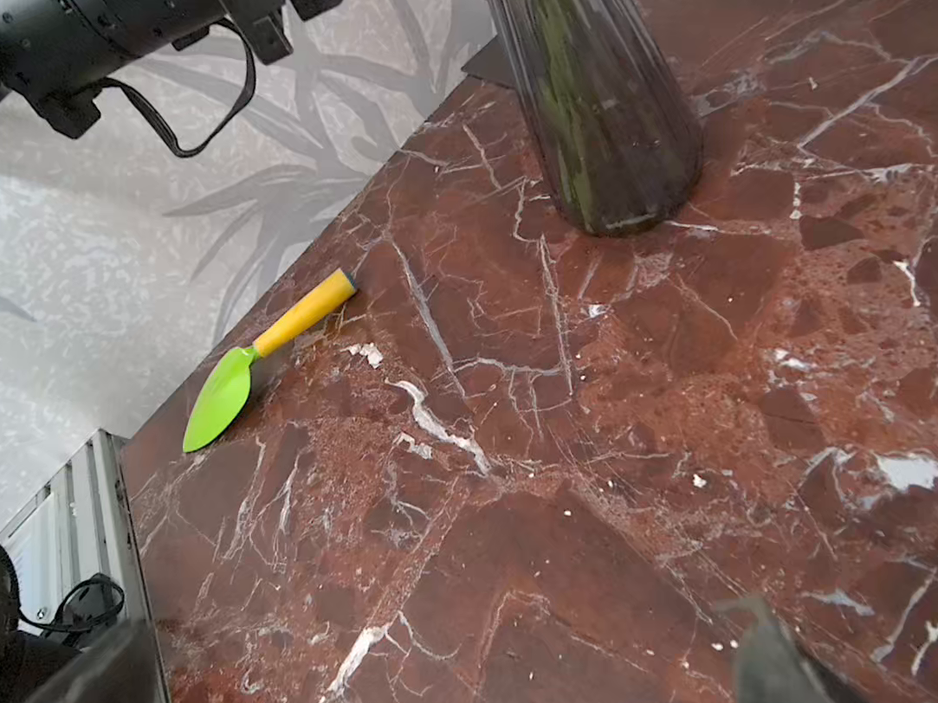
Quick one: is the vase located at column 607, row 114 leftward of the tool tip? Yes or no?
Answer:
No.
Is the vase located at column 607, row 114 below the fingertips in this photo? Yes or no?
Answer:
No.
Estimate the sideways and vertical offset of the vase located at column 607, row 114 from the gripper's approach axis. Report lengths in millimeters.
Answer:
93 right / 32 up
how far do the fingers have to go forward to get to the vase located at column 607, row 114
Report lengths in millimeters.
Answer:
289
